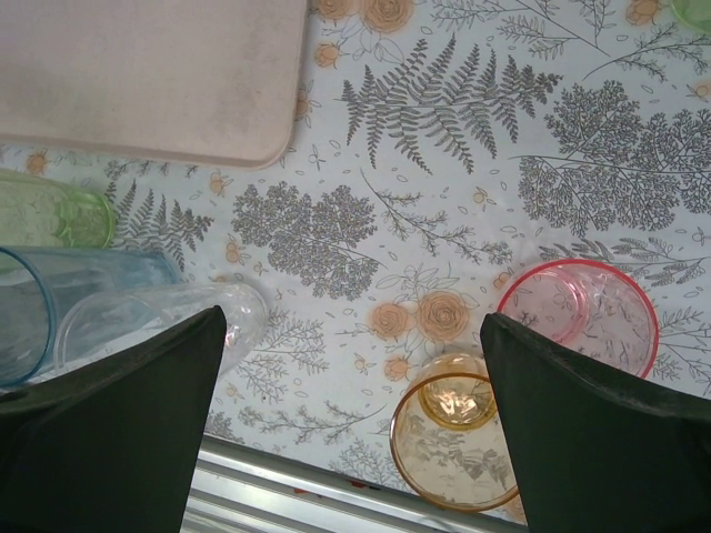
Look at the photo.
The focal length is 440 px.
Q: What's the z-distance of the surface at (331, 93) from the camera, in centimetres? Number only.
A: 33.9
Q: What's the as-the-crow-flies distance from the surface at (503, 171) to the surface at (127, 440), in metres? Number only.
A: 0.296
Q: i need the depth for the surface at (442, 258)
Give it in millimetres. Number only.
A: 332
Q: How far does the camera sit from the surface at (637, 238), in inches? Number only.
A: 12.0
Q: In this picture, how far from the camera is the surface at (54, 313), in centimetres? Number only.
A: 24.3
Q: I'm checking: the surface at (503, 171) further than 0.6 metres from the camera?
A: no
